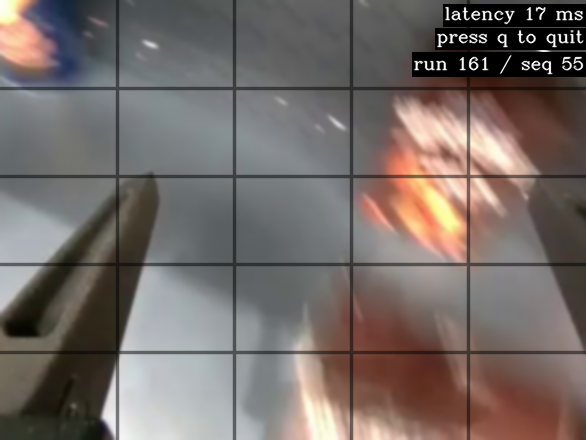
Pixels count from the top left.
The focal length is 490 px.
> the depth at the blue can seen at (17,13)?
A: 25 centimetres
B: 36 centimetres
B: 36 centimetres
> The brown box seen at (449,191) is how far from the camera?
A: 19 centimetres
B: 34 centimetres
B: 34 centimetres
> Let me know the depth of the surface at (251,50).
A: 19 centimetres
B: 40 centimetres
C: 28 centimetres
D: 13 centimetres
B: 40 centimetres
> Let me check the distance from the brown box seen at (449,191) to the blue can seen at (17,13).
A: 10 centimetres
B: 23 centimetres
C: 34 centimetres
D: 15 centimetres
C: 34 centimetres
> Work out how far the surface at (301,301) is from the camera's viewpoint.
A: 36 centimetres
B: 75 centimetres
A: 36 centimetres
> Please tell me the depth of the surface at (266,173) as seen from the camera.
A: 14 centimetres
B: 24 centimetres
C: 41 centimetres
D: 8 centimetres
C: 41 centimetres
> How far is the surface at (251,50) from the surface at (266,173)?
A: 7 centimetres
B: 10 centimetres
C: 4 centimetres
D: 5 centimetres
B: 10 centimetres
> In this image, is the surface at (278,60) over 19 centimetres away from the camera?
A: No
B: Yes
B: Yes
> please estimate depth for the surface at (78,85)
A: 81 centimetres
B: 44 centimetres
B: 44 centimetres
